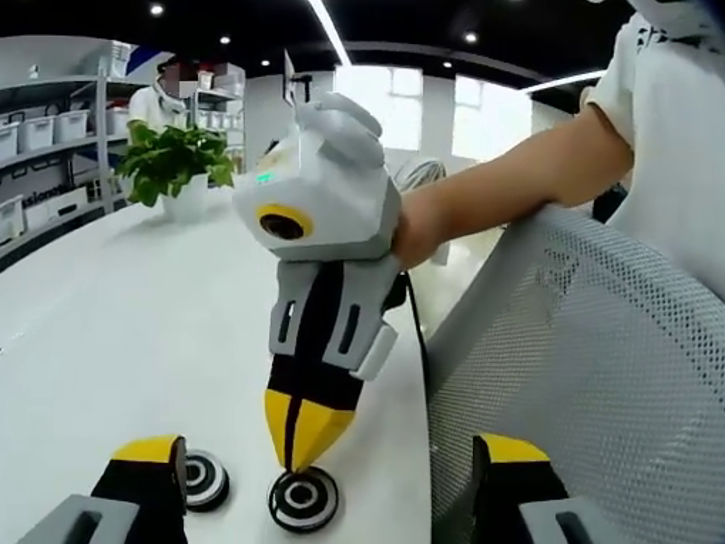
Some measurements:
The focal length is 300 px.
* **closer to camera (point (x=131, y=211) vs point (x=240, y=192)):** point (x=240, y=192)
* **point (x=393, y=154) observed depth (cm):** 512.5
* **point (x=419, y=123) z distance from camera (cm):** 487.3
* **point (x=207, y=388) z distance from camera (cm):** 22.8
